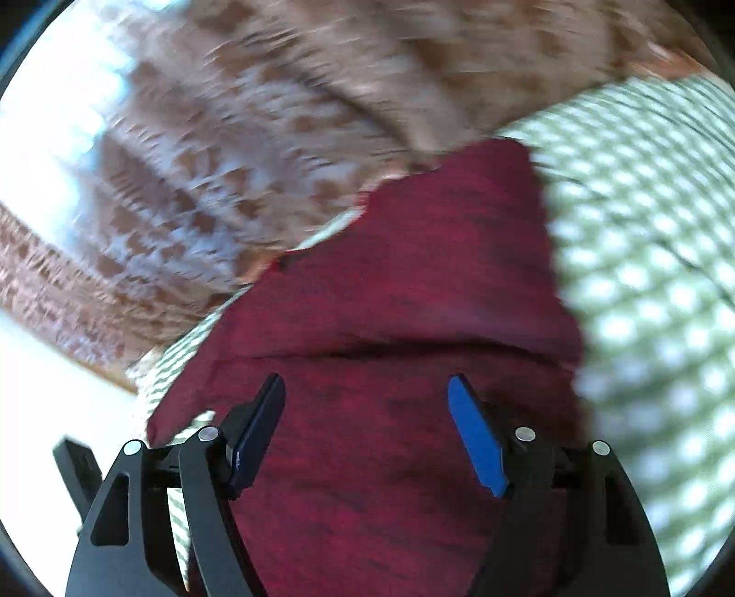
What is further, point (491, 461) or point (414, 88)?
point (414, 88)

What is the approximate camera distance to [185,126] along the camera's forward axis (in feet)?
0.824

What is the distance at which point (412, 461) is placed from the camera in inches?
5.74

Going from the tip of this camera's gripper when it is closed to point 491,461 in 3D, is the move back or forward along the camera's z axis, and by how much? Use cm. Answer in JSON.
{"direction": "back", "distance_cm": 6.4}

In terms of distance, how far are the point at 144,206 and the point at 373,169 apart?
1.185 feet

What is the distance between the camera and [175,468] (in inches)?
2.34

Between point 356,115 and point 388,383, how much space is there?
0.293 metres

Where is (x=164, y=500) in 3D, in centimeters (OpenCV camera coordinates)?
(-6.7, 6.4, 5.8)

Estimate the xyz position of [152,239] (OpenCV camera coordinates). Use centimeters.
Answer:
(-36.6, -11.2, 36.7)

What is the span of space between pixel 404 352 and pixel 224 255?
15.76 inches

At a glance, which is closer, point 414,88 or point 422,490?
point 422,490

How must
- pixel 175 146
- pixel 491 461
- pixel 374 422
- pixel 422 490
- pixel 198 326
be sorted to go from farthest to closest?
pixel 198 326 > pixel 175 146 > pixel 374 422 > pixel 422 490 > pixel 491 461

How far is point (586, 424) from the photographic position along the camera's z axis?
0.104m

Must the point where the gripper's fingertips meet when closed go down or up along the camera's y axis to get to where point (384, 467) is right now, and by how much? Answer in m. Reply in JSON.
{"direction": "down", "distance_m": 0.062}

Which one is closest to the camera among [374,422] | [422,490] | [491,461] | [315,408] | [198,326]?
[491,461]

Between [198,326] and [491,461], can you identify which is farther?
[198,326]

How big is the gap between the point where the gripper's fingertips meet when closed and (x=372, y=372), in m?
0.070

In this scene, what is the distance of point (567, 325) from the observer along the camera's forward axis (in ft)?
0.427

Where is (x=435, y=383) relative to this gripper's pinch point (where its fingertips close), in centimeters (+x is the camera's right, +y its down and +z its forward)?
(4.0, 1.1, 3.6)

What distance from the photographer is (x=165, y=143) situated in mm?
255

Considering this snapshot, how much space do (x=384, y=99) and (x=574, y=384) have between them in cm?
31.0

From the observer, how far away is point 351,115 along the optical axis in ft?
0.909

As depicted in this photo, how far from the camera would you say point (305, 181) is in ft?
1.256

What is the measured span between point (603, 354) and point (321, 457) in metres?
0.197

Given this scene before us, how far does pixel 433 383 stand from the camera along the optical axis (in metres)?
0.167

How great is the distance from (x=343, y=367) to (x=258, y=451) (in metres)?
0.137

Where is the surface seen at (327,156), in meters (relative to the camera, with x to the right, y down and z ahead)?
(-0.057, -0.206, 0.350)
